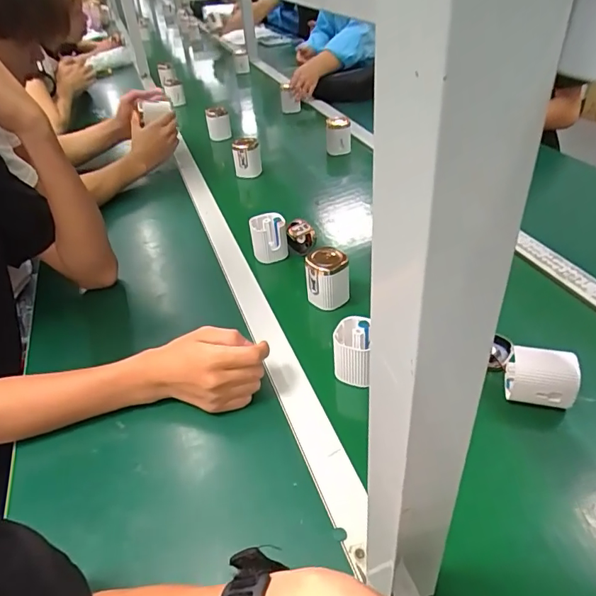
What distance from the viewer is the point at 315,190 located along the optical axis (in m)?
1.16

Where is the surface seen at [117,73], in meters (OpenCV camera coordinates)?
(-0.899, -1.117, 2.394)

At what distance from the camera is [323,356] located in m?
0.78

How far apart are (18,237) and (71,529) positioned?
0.47 metres

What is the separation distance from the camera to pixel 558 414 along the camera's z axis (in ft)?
1.72

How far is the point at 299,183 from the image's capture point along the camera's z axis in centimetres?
115.3

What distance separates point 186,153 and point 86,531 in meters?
1.06

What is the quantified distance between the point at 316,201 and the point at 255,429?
73.3 centimetres

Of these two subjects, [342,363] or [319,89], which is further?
[319,89]

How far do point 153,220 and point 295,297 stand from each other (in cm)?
35.3

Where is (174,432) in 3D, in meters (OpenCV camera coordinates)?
(-0.142, 0.155, 0.552)

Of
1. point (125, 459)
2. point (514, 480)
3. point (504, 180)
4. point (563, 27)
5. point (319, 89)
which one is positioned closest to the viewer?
point (563, 27)

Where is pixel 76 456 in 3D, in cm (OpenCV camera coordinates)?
(-24.6, 17.6, 53.4)

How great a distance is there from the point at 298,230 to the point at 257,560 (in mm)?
585

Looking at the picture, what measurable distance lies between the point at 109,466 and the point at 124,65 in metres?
2.42

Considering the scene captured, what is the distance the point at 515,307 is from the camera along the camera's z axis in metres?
0.77

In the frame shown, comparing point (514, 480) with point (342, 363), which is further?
point (342, 363)

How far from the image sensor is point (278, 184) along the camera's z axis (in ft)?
3.78

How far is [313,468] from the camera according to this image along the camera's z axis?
1.608 ft

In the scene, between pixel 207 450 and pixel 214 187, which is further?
pixel 214 187

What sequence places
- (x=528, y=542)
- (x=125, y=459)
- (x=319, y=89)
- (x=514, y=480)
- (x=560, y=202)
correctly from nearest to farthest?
(x=528, y=542)
(x=514, y=480)
(x=125, y=459)
(x=560, y=202)
(x=319, y=89)

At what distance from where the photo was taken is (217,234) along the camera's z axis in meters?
0.90

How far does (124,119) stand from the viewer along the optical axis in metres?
1.15
